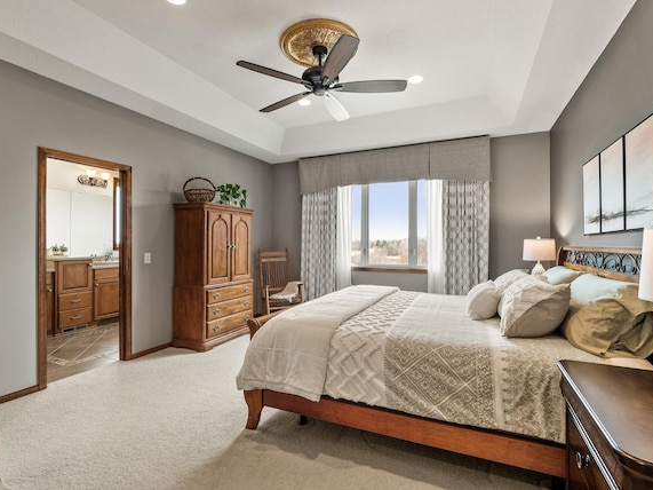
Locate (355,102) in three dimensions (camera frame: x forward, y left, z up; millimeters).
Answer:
(4067, -346, 1742)

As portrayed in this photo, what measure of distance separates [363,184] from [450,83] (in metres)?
1.90

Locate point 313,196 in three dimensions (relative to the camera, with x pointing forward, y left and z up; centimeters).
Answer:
(540, 21, 79)

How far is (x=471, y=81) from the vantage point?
355 centimetres

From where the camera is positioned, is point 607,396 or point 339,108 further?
point 339,108

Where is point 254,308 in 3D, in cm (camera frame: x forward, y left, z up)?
(532, 116, -102)

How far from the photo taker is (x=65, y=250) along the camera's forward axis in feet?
16.5

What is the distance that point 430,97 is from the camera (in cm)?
397

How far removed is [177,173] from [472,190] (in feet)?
12.4

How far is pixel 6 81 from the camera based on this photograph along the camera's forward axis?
257 cm

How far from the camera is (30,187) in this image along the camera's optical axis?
273cm

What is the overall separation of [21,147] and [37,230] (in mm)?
685

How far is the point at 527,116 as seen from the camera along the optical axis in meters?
3.67

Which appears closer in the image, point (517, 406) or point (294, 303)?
point (517, 406)

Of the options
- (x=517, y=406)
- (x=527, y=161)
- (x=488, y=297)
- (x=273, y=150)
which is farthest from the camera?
(x=273, y=150)

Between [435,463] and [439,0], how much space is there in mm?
3031

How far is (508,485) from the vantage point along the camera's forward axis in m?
1.75

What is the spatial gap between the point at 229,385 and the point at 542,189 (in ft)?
13.9

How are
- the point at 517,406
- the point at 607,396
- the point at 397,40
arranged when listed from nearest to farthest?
the point at 607,396 < the point at 517,406 < the point at 397,40

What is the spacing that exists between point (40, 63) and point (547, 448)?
412 cm

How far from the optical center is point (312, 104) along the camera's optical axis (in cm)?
415

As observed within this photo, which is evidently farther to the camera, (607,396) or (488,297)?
(488,297)

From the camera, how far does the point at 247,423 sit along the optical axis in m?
2.26
